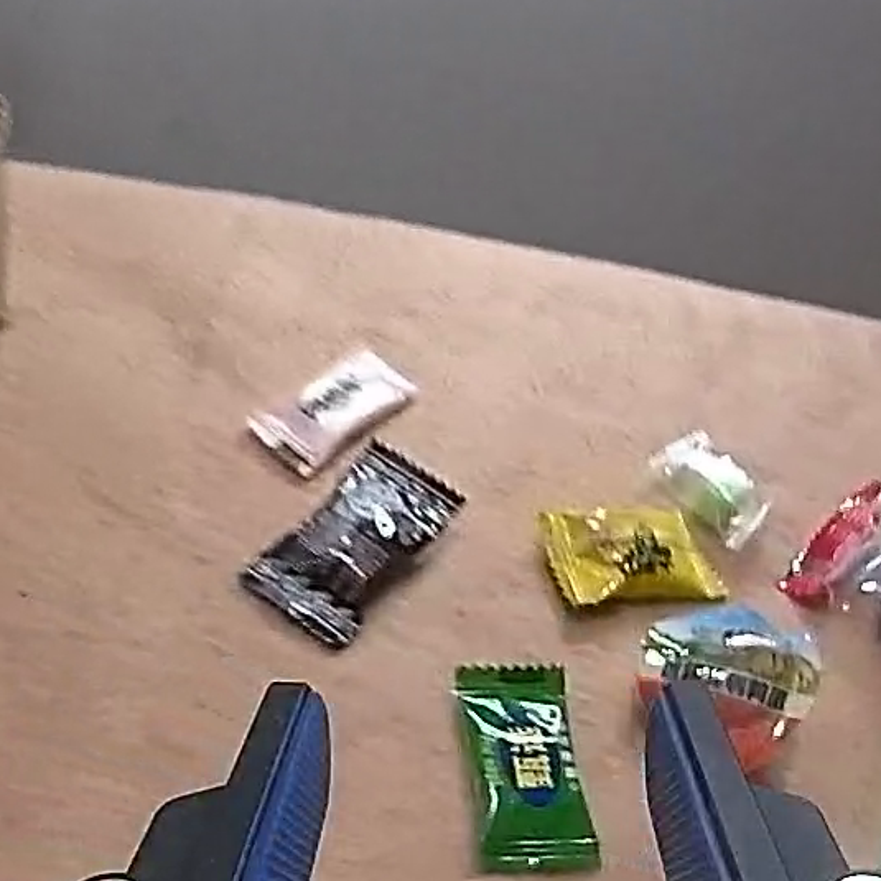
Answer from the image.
(1) If a sheet were pulled sideways across the picture so it covered the green candy packet at (529, 791) before the black packet at (353, 542), which side would it come from, left or right?
Options: left | right
Solution: right
(2) If a cursor that belongs on the green candy packet at (529, 791) sat on the black packet at (353, 542) instead, which way would it be off, right or left?
Options: left | right
Solution: left
